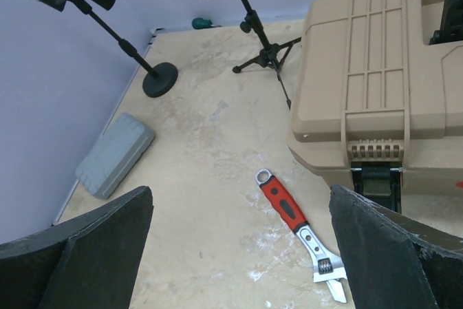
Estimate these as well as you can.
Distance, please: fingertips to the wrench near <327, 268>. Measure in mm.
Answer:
336
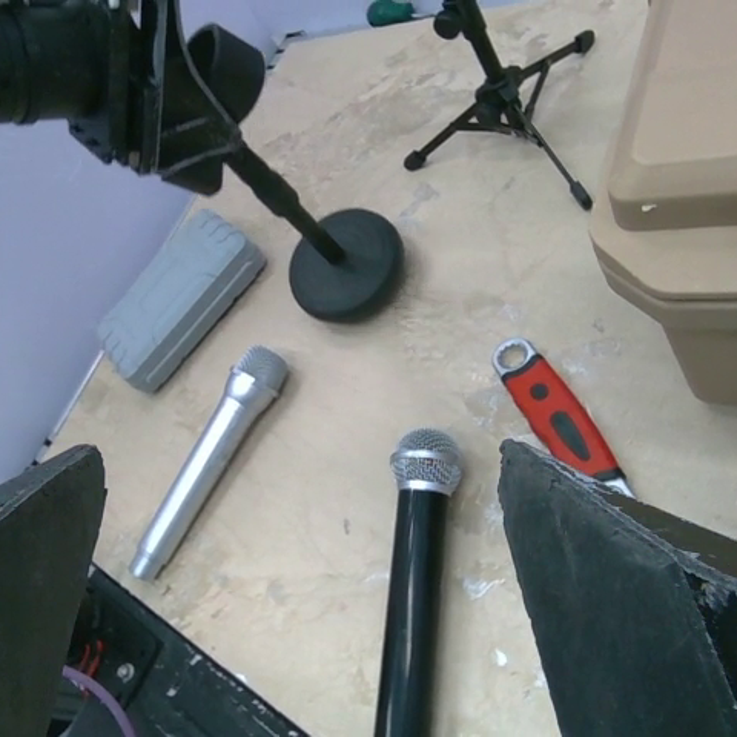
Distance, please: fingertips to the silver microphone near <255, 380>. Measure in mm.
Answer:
448
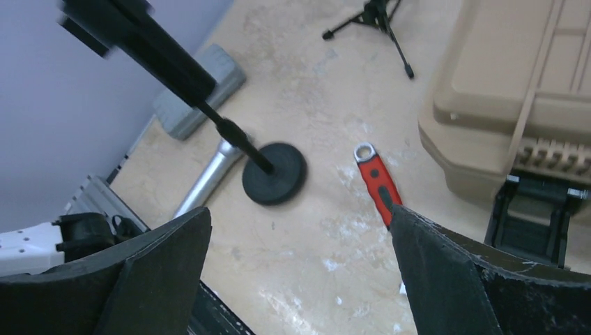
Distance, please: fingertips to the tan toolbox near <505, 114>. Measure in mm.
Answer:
153
